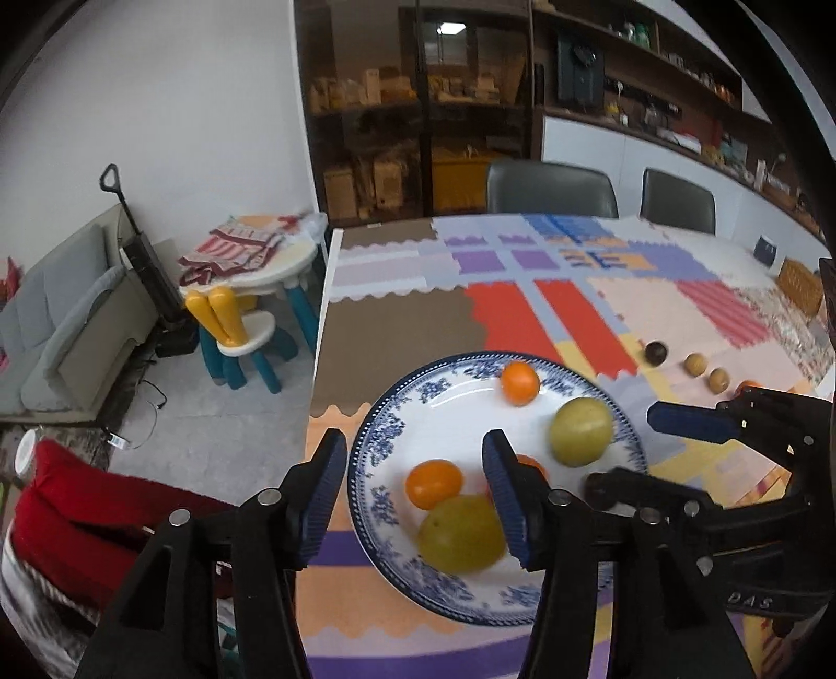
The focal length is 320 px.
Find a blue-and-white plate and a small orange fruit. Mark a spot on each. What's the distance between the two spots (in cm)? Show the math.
Blue-and-white plate: at (439, 411), depth ~ 24.8 cm
Small orange fruit: at (433, 482), depth ~ 17.9 cm
Difference across the image ~ 3.2 cm
Depth difference = 24.8 - 17.9 = 6.9 cm
Straight-line distance = sqrt(difference across the image**2 + depth difference**2) = sqrt(3.2**2 + 6.9**2) = 7.6 cm
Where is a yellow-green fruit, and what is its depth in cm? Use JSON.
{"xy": [460, 536], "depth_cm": 13.9}
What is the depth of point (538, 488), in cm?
8.3
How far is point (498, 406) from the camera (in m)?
0.249
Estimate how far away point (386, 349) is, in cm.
31.1
